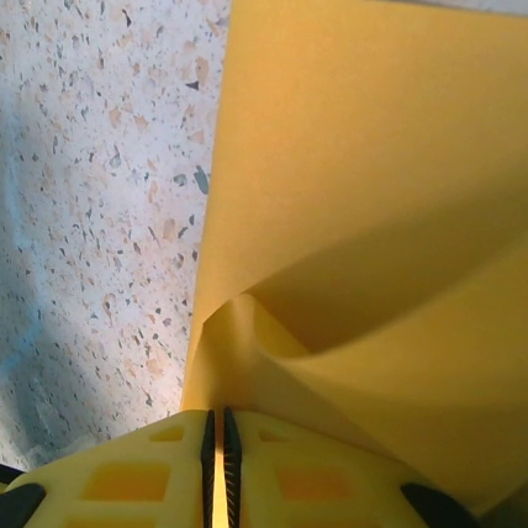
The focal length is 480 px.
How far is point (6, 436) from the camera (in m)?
0.228
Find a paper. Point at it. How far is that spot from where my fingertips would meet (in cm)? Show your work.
Where the fingertips would meet: at (221, 433), depth: about 9.3 cm
Paper: at (402, 283), depth: about 6.0 cm
Ahead = object depth - fingertip depth = 6.0 - 9.3 = -3.3 cm
Right of the fingertips: about 2.2 cm
Down from the fingertips: about -3.1 cm
Distance = sqrt(ahead^2 + right^2 + down^2) = sqrt((-3.3)^2 + 2.2^2 + (-3.1)^2) = 5.0 cm
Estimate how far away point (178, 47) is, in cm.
8.2
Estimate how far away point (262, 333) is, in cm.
7.8
